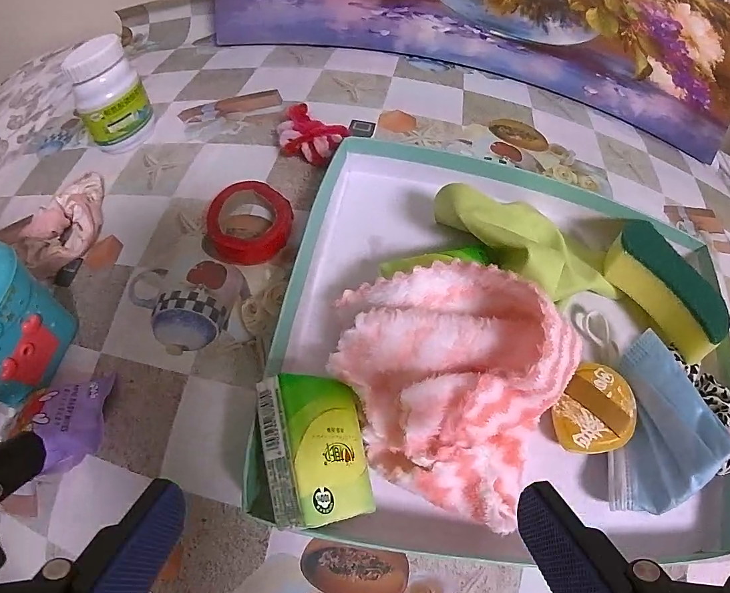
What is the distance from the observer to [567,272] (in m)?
0.216

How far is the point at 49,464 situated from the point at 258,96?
1.075ft

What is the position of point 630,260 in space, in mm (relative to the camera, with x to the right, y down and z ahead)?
(159, -28, 210)

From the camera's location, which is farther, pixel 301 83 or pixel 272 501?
pixel 301 83

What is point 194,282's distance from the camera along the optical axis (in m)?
0.237

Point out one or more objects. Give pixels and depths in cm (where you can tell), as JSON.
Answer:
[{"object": "green cloth", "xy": [513, 232], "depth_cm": 19.6}, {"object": "teal-rimmed box", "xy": [316, 246]}, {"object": "yellow round packet", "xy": [595, 407], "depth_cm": 18.4}, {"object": "pink scrunchie", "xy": [70, 221], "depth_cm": 24.6}, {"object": "blue face mask", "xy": [666, 421], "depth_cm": 16.2}, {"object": "green tissue pack", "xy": [320, 446], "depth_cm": 15.5}]

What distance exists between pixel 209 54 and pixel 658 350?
0.492 m

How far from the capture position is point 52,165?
300 millimetres

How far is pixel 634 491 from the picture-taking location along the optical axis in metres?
0.159

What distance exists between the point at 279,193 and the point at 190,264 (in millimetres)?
72

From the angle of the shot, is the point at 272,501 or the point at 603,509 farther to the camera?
the point at 603,509

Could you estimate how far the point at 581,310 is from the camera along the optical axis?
0.236m

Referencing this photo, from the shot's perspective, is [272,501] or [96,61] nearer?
[272,501]

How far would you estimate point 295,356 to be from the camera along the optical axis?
21.4cm

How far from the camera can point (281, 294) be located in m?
0.234

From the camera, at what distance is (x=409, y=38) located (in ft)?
1.184

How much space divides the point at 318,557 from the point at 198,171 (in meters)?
0.273

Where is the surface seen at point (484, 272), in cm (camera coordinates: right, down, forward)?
(5.3, -1.1, 17.7)
